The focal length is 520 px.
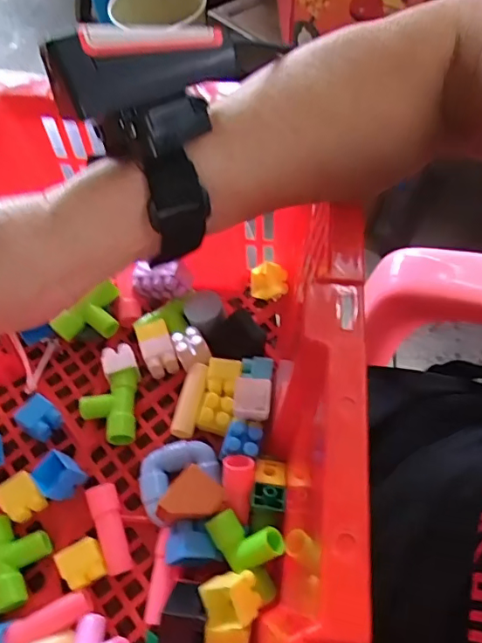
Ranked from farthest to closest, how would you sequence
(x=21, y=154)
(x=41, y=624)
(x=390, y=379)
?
(x=390, y=379)
(x=21, y=154)
(x=41, y=624)

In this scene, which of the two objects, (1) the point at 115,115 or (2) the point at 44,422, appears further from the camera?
(2) the point at 44,422

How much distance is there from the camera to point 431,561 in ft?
0.982

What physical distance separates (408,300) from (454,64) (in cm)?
19.4

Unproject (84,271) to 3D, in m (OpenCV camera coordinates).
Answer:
(-0.068, -0.021, 0.232)

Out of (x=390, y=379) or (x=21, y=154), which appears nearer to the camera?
(x=21, y=154)

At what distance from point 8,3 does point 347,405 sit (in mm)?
1798

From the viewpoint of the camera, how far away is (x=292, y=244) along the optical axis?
0.427m

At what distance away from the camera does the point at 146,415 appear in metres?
0.388

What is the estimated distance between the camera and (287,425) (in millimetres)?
348

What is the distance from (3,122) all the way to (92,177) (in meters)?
0.157

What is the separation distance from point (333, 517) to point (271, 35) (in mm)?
954

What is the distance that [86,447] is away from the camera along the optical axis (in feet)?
1.247

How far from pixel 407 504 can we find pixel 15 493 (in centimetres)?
26.1

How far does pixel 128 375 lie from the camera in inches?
15.33

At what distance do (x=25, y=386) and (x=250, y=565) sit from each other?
0.213 m

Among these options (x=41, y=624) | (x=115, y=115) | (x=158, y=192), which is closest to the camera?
(x=115, y=115)

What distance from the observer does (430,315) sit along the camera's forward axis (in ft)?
1.363

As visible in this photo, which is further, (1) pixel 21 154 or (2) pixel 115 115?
(1) pixel 21 154

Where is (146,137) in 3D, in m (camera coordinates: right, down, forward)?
(-0.037, -0.071, 0.209)

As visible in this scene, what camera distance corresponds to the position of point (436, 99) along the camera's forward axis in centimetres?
25.2

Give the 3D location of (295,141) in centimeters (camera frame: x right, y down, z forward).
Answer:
(2.5, -8.1, 23.9)

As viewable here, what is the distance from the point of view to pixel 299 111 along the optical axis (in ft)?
0.783
